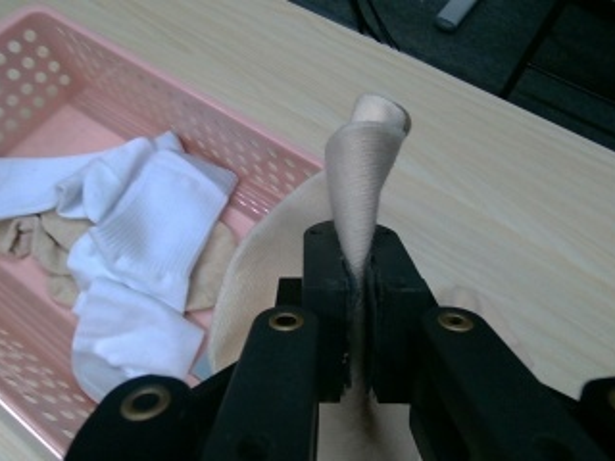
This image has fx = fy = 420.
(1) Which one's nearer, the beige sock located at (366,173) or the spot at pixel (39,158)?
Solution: the beige sock located at (366,173)
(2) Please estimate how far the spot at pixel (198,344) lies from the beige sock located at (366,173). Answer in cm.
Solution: about 23.6 centimeters
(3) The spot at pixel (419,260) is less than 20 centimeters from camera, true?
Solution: no
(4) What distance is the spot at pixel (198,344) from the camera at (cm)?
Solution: about 29.5 centimeters
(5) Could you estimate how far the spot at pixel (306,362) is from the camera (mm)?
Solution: about 62 millimeters
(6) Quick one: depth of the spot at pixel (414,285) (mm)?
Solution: about 78 millimeters
